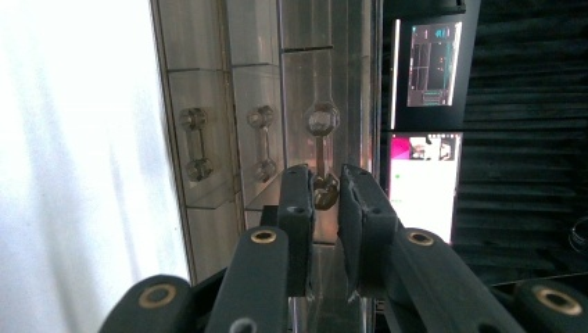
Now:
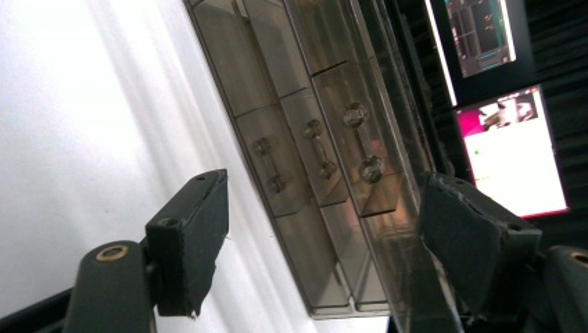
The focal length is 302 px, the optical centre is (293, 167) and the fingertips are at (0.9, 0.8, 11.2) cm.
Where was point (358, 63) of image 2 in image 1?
[347, 56]
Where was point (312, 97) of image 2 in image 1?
[274, 78]
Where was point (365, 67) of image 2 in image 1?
[352, 64]
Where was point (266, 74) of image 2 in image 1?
[225, 30]
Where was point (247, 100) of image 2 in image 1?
[191, 55]
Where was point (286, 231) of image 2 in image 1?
[196, 226]
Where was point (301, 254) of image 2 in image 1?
[207, 257]
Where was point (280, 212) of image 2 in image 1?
[195, 203]
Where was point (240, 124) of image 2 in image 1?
[173, 81]
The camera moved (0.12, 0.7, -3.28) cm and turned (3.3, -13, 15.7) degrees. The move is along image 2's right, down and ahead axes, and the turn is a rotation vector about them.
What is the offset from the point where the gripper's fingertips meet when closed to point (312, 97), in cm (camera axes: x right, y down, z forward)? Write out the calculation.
Same point in image 1: (274, 78)
Lens distortion: small
Corrected for the turn = (274, 78) rotated by (-3.3, 13, -15.7) degrees = (321, 95)
Parallax in x = 321 − 312 = 9 px, too small to triangulate
Depth by eye ≈ 17.3 cm
Right of the camera = (x − centre x) × depth ÷ focal length = (312 − 293) × 17.3 ÷ 302 = 1.1 cm
Down from the camera = (y − centre y) × depth ÷ focal length = (97 − 167) × 17.3 ÷ 302 = -4.0 cm
From the fingertips = (right, down, depth) − fingertips = (1.1, -4.0, 17.3) − (0.9, 0.8, 11.2) = (0.2, -4.8, 6.1) cm
Is that point where the fingertips would close? no
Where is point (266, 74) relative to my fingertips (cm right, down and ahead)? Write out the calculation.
Same point in image 1: (225, 30)
Lens distortion: small
Corrected for the turn = (225, 30) rotated by (-3.3, 13, -15.7) degrees = (265, 68)
Parallax in y = 68 − 74 = -6 px, too small to triangulate
Depth by eye ≈ 17.7 cm
Right of the camera = (x − centre x) × depth ÷ focal length = (266 − 293) × 17.7 ÷ 302 = -1.6 cm
Down from the camera = (y − centre y) × depth ÷ focal length = (74 − 167) × 17.7 ÷ 302 = -5.5 cm
From the fingertips = (right, down, depth) − fingertips = (-1.6, -5.5, 17.7) − (0.9, 0.8, 11.2) = (-2.5, -6.3, 6.5) cm
Is that point where the fingertips would close? no
